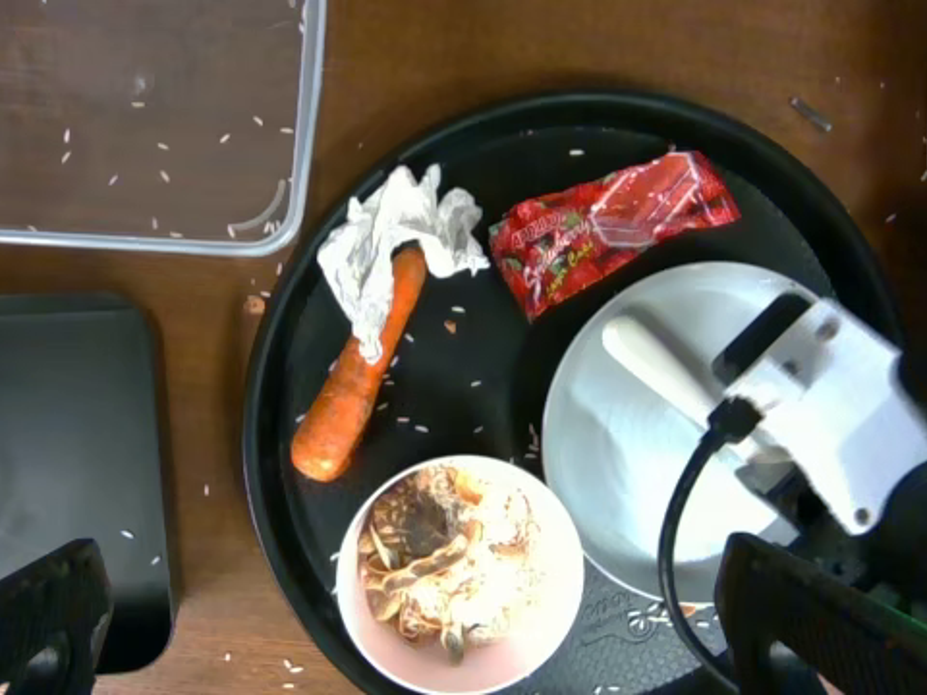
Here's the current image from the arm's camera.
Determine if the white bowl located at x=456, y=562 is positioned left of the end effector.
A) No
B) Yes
A
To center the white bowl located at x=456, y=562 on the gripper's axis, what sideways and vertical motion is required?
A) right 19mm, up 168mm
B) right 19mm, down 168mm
B
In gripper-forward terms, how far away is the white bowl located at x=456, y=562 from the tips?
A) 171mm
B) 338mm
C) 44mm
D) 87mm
A
